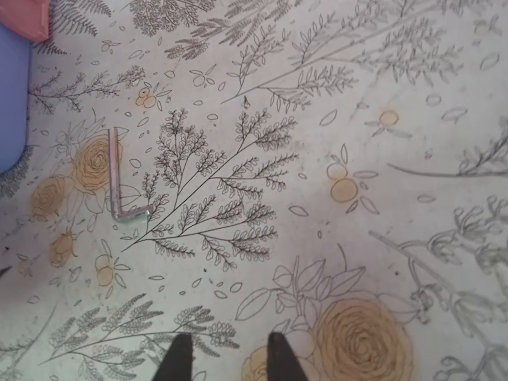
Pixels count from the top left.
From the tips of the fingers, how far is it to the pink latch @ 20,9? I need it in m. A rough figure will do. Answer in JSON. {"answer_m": 0.30}
